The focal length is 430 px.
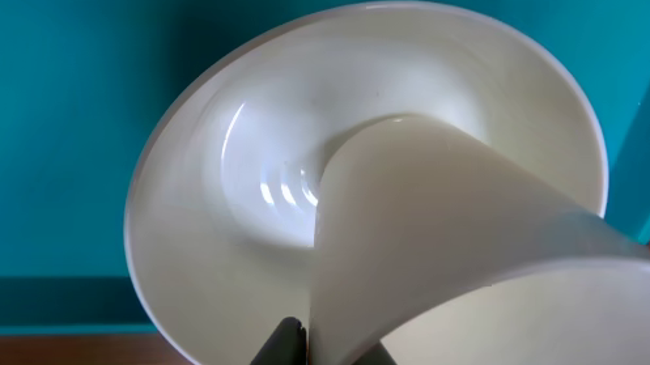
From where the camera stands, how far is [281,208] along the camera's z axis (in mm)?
145

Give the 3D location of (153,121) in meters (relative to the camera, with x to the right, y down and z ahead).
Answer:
(-0.054, -0.019, 0.133)

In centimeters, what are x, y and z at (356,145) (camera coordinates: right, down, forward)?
(0.9, -1.1, 12.7)

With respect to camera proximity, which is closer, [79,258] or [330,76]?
[330,76]

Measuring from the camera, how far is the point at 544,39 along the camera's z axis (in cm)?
13.2

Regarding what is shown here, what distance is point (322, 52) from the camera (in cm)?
11.9

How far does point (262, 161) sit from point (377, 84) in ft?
0.141

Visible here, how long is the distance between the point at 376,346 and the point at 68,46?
0.115 metres

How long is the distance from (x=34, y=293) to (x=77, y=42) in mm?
93

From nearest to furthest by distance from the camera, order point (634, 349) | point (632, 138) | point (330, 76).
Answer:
point (634, 349)
point (330, 76)
point (632, 138)

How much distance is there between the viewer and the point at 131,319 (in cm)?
15.1

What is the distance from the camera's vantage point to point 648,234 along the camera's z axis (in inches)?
6.04

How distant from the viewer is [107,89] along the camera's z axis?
12.7cm

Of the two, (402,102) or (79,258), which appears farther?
(79,258)

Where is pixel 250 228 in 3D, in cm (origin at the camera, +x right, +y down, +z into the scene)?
(-2.5, 1.5, 14.4)

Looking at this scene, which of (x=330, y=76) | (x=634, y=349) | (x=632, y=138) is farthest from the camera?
(x=632, y=138)

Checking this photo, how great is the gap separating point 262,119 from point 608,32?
111mm

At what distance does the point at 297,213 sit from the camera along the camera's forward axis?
146 mm

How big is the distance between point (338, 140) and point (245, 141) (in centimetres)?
2.9

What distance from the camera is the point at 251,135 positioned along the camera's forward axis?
5.14 inches

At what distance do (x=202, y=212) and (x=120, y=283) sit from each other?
53mm

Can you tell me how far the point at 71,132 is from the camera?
0.432 feet

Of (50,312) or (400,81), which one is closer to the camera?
(400,81)
